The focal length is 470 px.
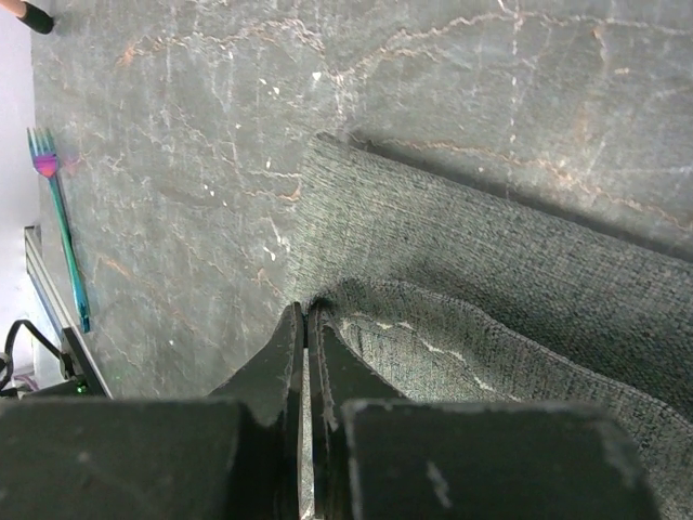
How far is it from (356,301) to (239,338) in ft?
0.375

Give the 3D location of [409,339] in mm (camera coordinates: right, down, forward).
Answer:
(20, 26, 154)

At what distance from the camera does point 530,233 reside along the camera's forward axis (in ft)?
0.413

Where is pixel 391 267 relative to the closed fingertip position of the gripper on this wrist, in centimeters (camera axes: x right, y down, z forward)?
(2.7, -1.5, 1.1)

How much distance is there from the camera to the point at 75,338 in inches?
20.63

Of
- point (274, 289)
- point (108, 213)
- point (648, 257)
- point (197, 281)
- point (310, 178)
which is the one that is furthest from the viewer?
point (108, 213)

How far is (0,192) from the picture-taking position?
0.590 metres

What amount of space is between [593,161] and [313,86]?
0.356 ft

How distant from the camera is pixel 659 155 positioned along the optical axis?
111mm

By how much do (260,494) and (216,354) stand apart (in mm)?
246

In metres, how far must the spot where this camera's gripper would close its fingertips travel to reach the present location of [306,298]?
0.044

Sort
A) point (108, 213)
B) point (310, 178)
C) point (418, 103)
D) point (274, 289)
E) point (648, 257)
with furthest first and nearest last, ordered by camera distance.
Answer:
1. point (108, 213)
2. point (274, 289)
3. point (310, 178)
4. point (418, 103)
5. point (648, 257)

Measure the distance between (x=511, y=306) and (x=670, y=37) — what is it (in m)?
0.071

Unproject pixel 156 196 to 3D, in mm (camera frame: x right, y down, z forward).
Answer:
(-129, -43, 307)

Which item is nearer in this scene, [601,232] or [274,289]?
[601,232]

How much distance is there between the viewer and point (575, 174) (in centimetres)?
12.4

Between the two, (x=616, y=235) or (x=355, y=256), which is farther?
(x=355, y=256)

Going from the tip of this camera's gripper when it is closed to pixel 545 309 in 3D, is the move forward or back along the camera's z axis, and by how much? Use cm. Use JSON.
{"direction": "back", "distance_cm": 2.3}

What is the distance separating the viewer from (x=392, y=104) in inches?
6.32

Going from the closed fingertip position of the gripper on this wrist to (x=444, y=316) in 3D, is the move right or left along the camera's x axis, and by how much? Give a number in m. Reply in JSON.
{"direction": "right", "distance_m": 0.042}

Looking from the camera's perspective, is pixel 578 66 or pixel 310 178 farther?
pixel 310 178

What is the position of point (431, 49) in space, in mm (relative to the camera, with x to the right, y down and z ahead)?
(26, -65, 147)

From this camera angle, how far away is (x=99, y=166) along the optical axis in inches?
14.97

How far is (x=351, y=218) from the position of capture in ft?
0.548

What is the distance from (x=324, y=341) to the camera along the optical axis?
0.353 ft

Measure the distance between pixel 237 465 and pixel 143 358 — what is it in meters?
0.384

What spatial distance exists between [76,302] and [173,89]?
31.5 centimetres
